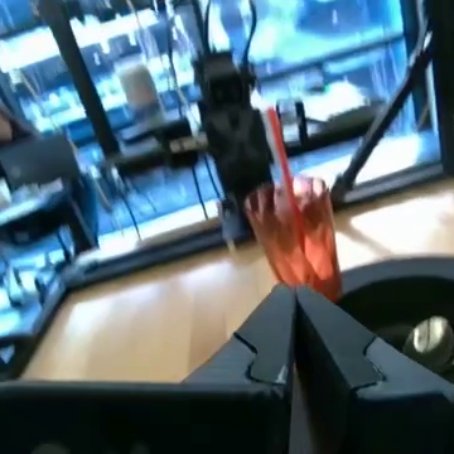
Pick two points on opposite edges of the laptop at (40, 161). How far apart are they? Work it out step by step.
Actual span ≈ 36.2 cm
Edge pixels: (4, 171), (74, 153)
Apparent span = √((74 − 4)² + (171 − 153)²) = 72 px
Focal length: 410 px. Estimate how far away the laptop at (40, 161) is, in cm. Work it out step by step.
Distance from the camera = focal length × actual span ÷ apparent span = 410 × 36.2 ÷ 72 = 206.1 cm
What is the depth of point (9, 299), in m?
2.976
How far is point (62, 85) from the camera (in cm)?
301.3
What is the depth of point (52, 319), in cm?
67.0
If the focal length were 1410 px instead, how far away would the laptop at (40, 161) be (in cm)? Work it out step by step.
Distance from the camera = focal length × actual span ÷ apparent span = 1410 × 36.2 ÷ 72 = 708.9 cm
